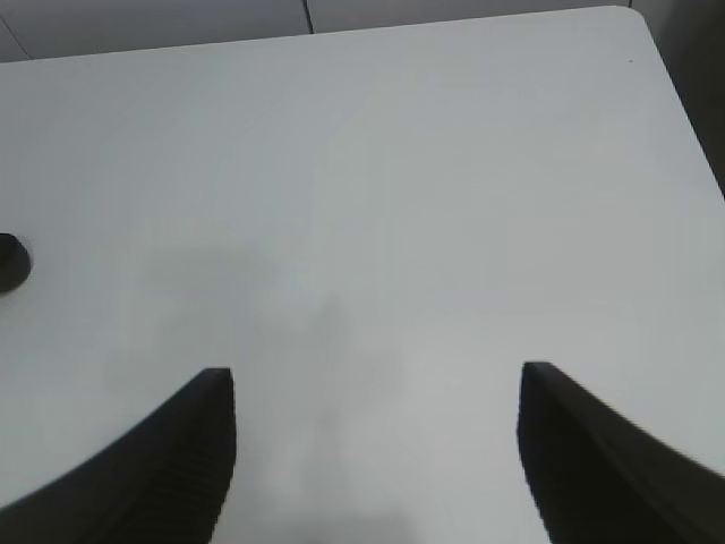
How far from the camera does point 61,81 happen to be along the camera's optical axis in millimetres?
578

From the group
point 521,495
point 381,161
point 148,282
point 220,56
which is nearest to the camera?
point 521,495

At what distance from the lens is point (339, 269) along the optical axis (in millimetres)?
439

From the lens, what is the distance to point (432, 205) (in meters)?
0.468

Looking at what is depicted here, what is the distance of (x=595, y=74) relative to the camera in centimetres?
54.5

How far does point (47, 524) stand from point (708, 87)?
0.887 meters

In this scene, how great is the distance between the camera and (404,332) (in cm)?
40.7

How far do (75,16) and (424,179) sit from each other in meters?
0.449

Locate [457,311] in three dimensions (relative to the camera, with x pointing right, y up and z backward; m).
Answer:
(0.069, -0.043, -0.414)

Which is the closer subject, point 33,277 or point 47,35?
point 33,277

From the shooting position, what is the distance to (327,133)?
521mm

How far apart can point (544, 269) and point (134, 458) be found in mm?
388

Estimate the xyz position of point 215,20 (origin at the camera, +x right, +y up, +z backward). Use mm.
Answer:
(-165, 260, -641)

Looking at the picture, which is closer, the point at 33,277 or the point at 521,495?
the point at 521,495

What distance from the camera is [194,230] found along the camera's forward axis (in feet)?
1.533

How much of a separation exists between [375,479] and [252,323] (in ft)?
0.463

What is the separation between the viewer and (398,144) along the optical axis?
0.508 metres

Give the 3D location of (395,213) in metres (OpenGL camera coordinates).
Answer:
(0.027, 0.032, -0.466)

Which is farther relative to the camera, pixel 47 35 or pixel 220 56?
pixel 47 35

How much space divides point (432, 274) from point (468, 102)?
192 millimetres

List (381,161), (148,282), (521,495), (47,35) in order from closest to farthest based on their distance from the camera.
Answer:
(521,495) < (148,282) < (381,161) < (47,35)

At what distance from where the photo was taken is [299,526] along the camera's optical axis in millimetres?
342

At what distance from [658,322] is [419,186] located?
20.7 centimetres
